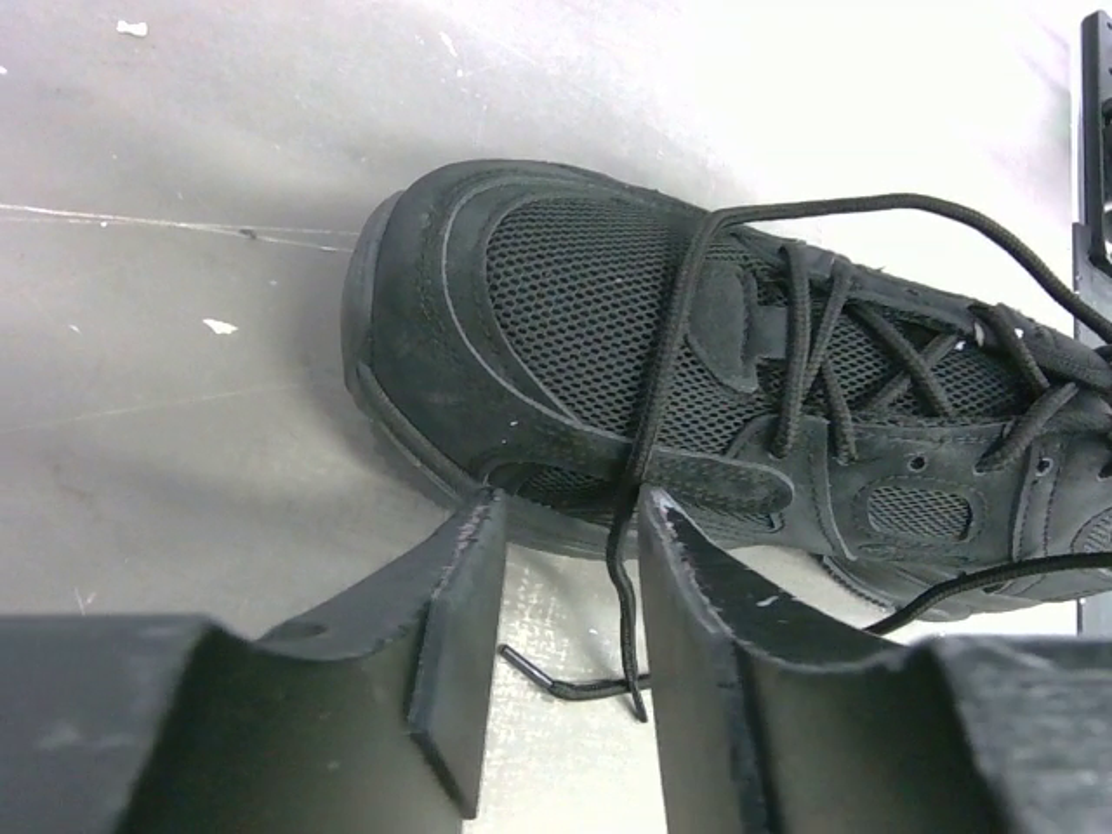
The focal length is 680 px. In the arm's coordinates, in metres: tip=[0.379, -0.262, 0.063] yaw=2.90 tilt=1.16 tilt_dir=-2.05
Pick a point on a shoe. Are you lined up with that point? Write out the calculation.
Shoe: pixel (569, 337)
Spot straight below the gripper: (558, 507)
Offset right in the picture ≈ -0.010 m
Offset up in the picture ≈ 0.031 m
Picture right, in the arm's axes = (cos(yaw), sin(yaw)) = (cos(2.90), sin(2.90)) = (-0.971, 0.239)
Picture up, in the arm's axes = (-sin(yaw), cos(yaw)) = (-0.239, -0.971)
Move = offset right · picture right + offset up · picture up = -0.010 · (-0.971, 0.239) + 0.031 · (-0.239, -0.971) = (0.002, -0.032) m
Target = tip + move = (0.379, -0.262) + (0.002, -0.032) = (0.381, -0.294) m
Distance to move = √(0.002² + (-0.032)²) = 0.032 m
Lined up (within 0.02 m)? 0.032 ≥ 0.02, so no
